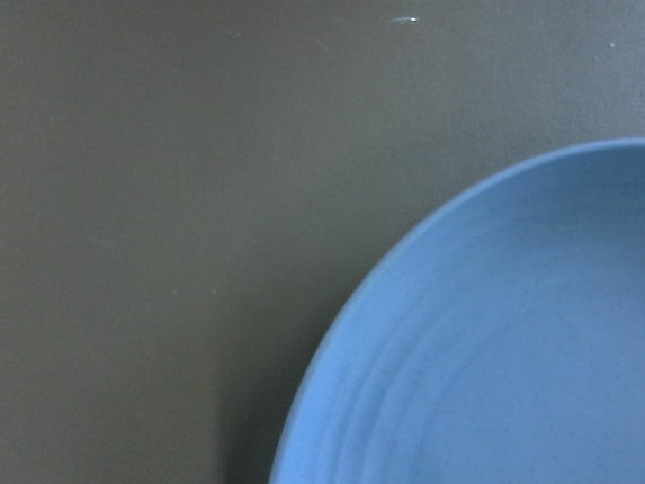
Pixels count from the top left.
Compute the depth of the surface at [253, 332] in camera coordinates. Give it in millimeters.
About 157 mm

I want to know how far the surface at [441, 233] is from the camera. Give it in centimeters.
About 14.8 cm

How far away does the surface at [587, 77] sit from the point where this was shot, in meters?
About 0.184 m

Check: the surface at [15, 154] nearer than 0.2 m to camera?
Yes

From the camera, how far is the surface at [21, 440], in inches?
About 5.6 in

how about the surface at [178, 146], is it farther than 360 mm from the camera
No

